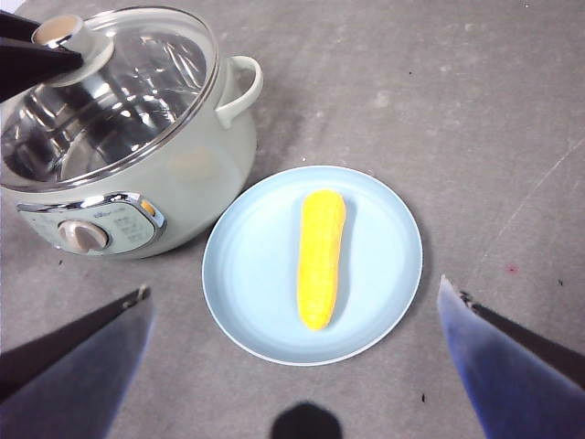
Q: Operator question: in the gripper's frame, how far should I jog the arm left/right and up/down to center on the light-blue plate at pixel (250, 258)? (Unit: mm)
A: It's 47 mm to the left and 110 mm down.
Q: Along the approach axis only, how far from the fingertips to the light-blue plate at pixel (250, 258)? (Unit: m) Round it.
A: Roughly 0.25 m.
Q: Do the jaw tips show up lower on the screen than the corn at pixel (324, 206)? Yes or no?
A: Yes.
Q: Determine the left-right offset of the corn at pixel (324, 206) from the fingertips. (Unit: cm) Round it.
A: Roughly 2 cm to the right.
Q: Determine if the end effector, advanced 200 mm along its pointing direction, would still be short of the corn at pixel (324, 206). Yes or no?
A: yes
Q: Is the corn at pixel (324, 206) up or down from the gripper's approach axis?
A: In the gripper's own frame, pointing straight at the corn at pixel (324, 206) requires the gripper to move down.
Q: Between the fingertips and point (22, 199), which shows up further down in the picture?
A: In the picture, the fingertips appear further down.
